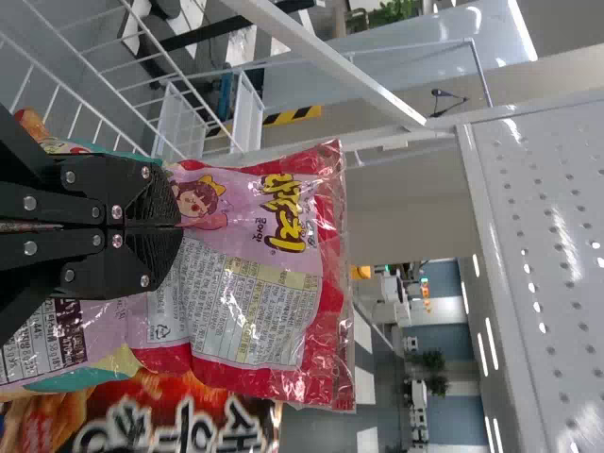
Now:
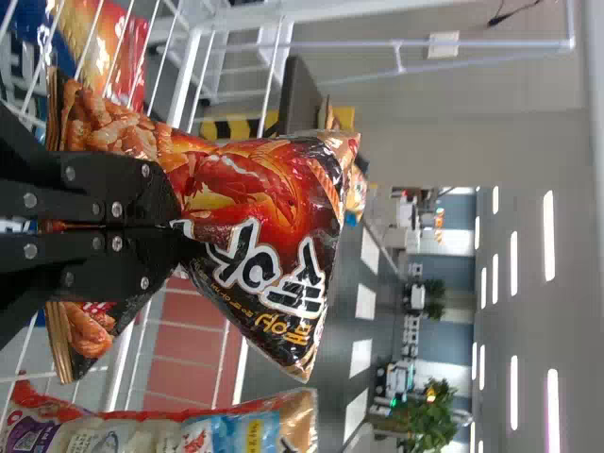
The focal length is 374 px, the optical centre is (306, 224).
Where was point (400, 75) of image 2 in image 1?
[362, 167]
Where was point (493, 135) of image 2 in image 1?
[453, 210]
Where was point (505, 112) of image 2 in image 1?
[459, 190]
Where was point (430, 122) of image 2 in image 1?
[395, 205]
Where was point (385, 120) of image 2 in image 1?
[354, 207]
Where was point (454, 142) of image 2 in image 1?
[419, 220]
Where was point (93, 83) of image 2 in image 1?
hidden
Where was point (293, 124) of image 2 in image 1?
hidden
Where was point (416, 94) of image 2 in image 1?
[378, 183]
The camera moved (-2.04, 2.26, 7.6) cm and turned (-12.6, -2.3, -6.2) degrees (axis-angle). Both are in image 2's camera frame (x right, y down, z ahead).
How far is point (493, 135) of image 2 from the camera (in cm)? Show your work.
In image 1: (453, 210)
Lens distortion: small
Corrected for the turn = (453, 210) rotated by (12.6, 2.3, 6.2) degrees = (480, 143)
Shift in x = 480 - 493 = -13 px
Pixels from centre = 480 - 306 = 174 px
Depth = (focal length * move right - pixels from centre * move ahead) / shift = (374 * (-2.04) - 174 * 7.6) / (-13) = (-762.96 - 1322.4) / (-13) = -2085.36 / (-13) = 160.4 cm
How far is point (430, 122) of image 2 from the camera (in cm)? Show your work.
In image 1: (395, 205)
Lens distortion: small
Corrected for the turn = (395, 205) rotated by (12.6, 2.3, 6.2) degrees = (421, 131)
Shift in x = 421 - 430 = -9 px, too small to triangulate
Depth ≈ 157.7 cm
